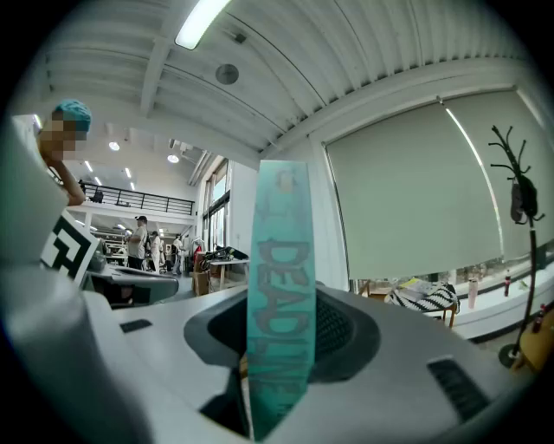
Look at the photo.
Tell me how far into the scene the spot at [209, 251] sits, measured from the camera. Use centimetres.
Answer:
199 cm
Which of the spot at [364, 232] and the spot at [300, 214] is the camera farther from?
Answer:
the spot at [364, 232]
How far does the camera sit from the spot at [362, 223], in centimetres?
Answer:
131 cm
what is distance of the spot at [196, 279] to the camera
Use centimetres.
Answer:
222 cm
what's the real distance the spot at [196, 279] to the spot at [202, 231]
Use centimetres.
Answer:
380 cm
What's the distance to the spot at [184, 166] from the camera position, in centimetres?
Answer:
555 cm
